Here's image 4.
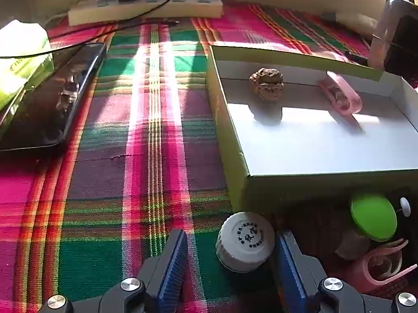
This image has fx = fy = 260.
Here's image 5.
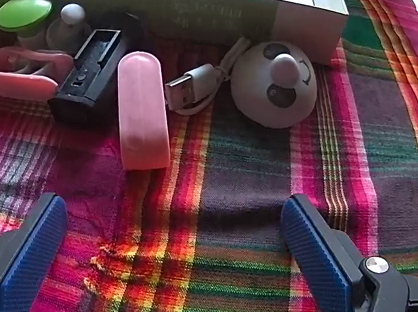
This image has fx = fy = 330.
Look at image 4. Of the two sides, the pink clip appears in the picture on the right.
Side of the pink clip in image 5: left.
